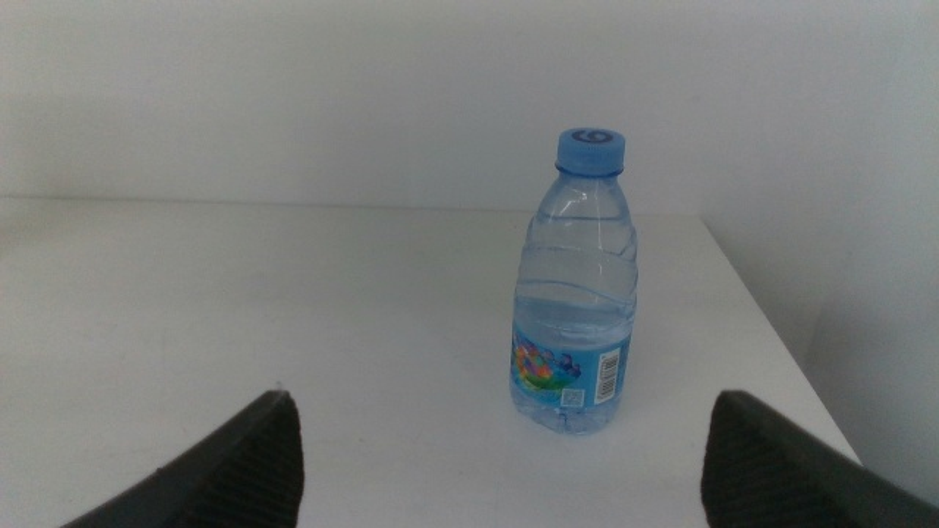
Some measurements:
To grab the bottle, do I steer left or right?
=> right
